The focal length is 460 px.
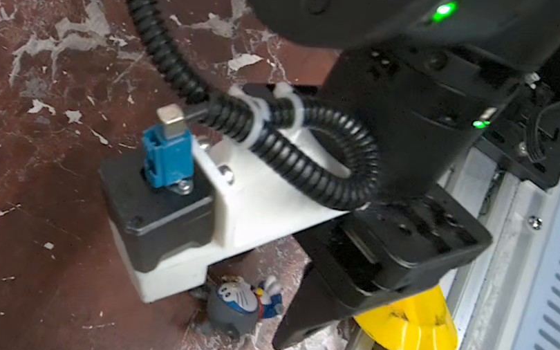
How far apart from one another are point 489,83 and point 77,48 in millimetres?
244

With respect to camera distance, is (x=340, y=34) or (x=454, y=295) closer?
(x=340, y=34)

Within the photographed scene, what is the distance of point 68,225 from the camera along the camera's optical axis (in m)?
0.257

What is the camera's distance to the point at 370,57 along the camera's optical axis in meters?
0.179

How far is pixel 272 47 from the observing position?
369 millimetres

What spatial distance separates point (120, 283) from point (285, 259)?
107 millimetres

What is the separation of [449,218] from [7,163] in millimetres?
233

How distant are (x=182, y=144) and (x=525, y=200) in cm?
33.6

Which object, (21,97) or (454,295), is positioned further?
(454,295)

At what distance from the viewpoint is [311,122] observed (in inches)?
6.45

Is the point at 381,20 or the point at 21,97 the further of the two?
the point at 21,97

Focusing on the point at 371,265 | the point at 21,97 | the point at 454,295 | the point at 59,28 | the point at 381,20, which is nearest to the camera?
the point at 381,20

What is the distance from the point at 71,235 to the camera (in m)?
0.256

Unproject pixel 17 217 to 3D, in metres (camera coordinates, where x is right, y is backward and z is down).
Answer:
(-0.154, -0.246, 0.023)

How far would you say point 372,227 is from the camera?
0.597 feet

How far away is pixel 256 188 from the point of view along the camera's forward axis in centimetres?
16.0

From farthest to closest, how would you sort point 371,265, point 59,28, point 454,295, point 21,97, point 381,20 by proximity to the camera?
point 454,295 → point 59,28 → point 21,97 → point 371,265 → point 381,20

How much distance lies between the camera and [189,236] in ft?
0.493

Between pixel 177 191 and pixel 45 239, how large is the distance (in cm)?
15.2

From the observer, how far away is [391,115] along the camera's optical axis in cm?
17.9

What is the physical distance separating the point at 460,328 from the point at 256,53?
220 mm

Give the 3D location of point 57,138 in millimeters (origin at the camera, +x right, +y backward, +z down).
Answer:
(-141, -273, -22)

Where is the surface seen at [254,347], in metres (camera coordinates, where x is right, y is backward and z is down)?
(-0.017, -0.282, 0.096)
